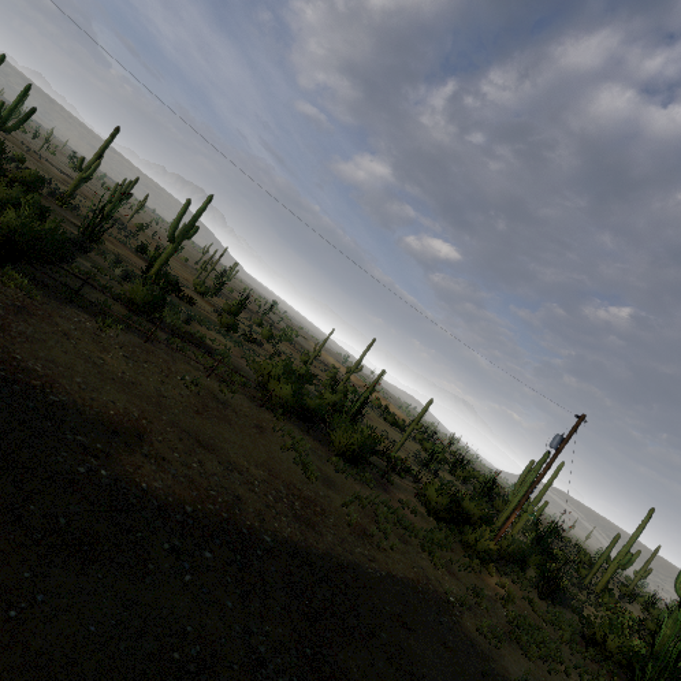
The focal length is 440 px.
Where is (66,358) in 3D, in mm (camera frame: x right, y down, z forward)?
(-6037, 406, 9792)

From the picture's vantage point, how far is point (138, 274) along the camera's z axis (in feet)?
120

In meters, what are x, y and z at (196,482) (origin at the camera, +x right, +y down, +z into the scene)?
(-2.86, 2.80, 8.77)

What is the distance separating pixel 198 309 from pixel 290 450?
1210 inches

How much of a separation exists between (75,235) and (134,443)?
71.4 feet

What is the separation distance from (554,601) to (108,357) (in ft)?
78.2

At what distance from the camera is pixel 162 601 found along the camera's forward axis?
215 inches

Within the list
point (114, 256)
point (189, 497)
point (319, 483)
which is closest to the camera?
point (189, 497)

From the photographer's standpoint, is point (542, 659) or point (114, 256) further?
point (114, 256)

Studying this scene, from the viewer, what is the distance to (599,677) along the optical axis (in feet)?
51.4

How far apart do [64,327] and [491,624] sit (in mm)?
15231

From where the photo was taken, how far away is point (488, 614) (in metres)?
14.3

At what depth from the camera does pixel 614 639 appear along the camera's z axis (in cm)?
1812

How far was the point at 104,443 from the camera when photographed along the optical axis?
7690mm

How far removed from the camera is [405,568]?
12.9 metres

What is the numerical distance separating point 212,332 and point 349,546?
24558 millimetres

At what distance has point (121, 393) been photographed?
399 inches

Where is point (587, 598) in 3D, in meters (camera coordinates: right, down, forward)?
(19.57, 20.46, 34.57)

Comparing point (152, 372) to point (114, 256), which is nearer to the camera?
point (152, 372)

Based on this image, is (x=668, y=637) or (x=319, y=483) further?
(x=668, y=637)

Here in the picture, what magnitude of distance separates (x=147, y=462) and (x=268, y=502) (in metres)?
3.42

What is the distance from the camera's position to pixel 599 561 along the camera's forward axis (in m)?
39.0

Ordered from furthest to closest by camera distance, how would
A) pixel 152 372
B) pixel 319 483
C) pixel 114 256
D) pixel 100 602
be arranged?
pixel 114 256
pixel 319 483
pixel 152 372
pixel 100 602
